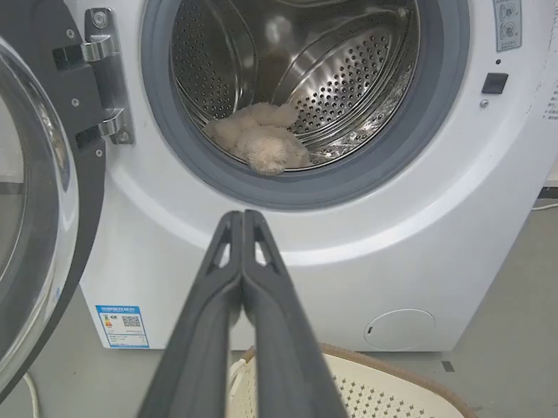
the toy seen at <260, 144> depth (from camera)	47.7 cm.
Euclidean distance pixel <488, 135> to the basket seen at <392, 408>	37.5 cm.
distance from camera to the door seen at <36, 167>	22.3 cm.
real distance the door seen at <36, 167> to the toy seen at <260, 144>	29.6 cm.
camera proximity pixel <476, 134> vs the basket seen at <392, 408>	Pixel <476, 134>.
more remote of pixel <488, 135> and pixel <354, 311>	Pixel <354, 311>.
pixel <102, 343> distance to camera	57.4 cm.
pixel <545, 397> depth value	59.8 cm.
